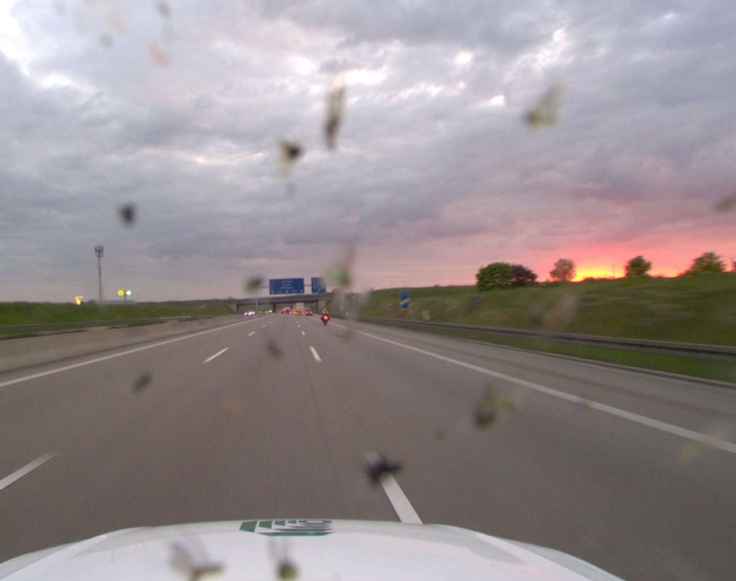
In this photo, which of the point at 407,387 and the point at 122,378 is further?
the point at 122,378

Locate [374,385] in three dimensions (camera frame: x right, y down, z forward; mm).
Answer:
(34, 1862, 11282)

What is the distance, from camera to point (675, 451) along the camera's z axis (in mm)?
6338

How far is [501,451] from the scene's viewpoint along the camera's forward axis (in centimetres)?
617

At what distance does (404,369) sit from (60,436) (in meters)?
9.14

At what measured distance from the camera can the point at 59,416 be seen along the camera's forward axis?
756 cm

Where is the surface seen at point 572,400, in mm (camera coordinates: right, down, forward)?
(3128, 1737, 9543)

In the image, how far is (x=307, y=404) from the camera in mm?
8970

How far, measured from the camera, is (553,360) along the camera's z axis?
16526mm

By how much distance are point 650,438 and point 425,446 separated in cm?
261

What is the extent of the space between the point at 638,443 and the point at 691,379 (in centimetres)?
685

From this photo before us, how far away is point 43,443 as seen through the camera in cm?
599

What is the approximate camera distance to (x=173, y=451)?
5.76 meters

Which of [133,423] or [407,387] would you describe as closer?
[133,423]

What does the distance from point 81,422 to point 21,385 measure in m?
4.93

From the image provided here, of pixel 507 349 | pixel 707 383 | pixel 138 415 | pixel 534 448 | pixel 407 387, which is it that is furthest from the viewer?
pixel 507 349

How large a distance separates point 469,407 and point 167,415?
179 inches

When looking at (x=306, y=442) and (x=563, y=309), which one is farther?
(x=563, y=309)

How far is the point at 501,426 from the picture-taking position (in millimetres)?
7476

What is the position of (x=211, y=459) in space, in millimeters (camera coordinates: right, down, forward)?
(-1627, 1711, 5539)

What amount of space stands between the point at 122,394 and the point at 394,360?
8.68m

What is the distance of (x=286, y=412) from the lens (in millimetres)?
8191

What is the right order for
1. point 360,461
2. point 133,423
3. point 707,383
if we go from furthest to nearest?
1. point 707,383
2. point 133,423
3. point 360,461
